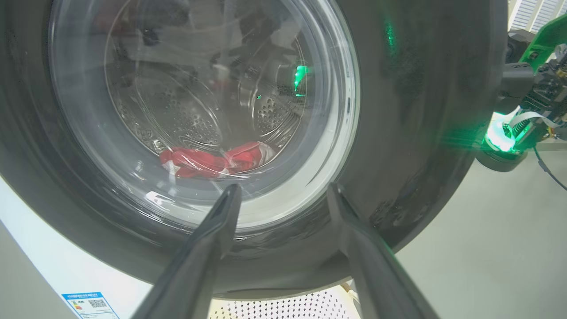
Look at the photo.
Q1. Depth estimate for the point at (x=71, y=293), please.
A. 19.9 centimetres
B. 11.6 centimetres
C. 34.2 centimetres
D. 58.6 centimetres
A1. C

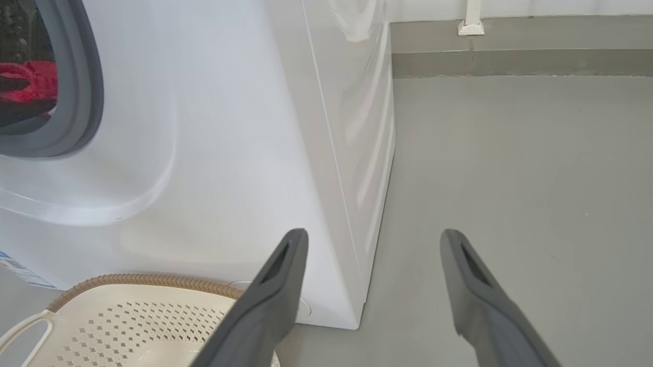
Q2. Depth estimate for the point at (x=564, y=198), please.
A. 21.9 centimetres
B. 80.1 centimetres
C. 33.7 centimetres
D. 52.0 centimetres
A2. D

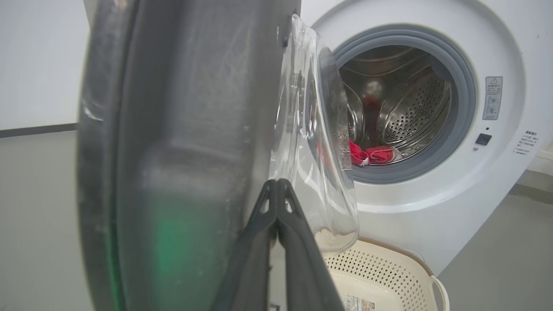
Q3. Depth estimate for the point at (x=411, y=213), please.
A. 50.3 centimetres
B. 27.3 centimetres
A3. A

